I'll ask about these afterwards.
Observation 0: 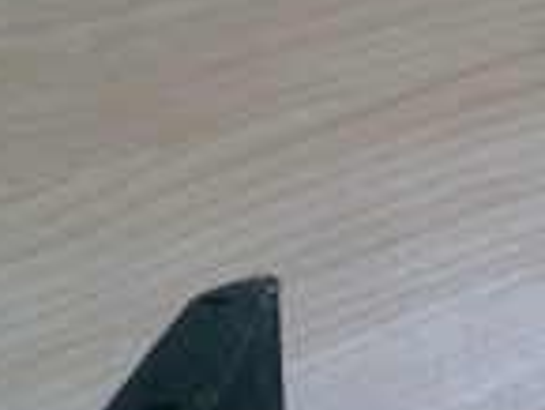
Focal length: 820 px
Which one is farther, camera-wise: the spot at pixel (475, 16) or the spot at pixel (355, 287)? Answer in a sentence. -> Seen from the camera, of the spot at pixel (475, 16) and the spot at pixel (355, 287) the further one is the spot at pixel (475, 16).
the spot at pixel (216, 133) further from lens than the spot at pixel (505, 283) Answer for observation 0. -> yes
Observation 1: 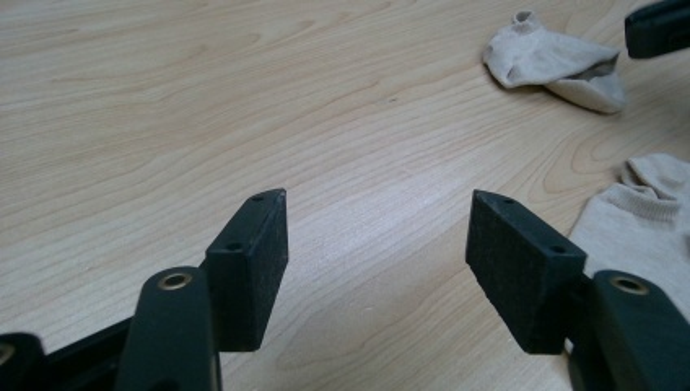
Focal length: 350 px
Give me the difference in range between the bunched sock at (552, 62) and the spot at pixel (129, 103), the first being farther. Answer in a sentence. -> Compared with the spot at pixel (129, 103), the bunched sock at (552, 62) is farther from the lens by 4.1 centimetres.
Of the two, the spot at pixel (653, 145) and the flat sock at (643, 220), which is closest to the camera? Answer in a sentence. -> In this photo, of the spot at pixel (653, 145) and the flat sock at (643, 220), the one closer to the camera is the flat sock at (643, 220).
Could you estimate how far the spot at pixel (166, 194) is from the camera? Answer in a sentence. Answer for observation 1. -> The camera's distance to the spot at pixel (166, 194) comes out to 18.4 centimetres.
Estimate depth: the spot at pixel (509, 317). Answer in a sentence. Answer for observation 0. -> The spot at pixel (509, 317) appears at a camera distance of 18.9 centimetres.
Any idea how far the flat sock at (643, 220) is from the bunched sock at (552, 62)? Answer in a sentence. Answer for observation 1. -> The flat sock at (643, 220) and the bunched sock at (552, 62) sit about 13.4 centimetres from each other.
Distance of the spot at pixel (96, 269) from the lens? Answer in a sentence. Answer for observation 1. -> The depth of the spot at pixel (96, 269) is 15.7 centimetres.
